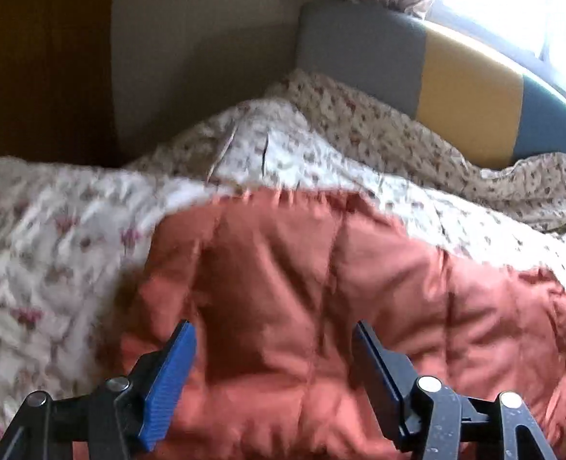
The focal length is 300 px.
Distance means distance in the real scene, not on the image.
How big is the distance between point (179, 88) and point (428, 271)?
4.482ft

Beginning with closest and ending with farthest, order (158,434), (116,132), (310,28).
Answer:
1. (158,434)
2. (310,28)
3. (116,132)

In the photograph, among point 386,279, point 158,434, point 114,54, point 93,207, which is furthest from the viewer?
point 114,54

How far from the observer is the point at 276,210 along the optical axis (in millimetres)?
213

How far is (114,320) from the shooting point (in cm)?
18.7

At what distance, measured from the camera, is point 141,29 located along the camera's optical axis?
1050 mm

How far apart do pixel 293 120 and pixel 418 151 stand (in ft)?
1.229

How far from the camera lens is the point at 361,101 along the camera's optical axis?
77.1 cm

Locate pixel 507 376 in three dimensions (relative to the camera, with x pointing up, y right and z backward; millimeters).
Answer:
(-90, 146, -133)

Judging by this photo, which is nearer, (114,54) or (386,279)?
(386,279)

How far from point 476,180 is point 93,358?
0.922 metres

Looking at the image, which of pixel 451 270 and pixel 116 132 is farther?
pixel 116 132

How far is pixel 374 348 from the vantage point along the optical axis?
91 mm

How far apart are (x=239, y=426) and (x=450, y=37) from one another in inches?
41.25

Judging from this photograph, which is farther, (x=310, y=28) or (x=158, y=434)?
(x=310, y=28)

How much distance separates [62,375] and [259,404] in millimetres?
141

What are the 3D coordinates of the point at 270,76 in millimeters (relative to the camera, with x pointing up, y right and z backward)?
(636, -45, -1121)

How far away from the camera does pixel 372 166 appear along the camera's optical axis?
822 millimetres

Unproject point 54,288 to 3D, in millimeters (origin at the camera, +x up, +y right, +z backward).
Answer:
(-47, -197, -199)

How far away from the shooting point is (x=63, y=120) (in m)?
0.971

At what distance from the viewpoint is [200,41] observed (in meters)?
1.070

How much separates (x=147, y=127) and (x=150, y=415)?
156.7 centimetres

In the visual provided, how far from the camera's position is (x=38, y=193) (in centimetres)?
29.5
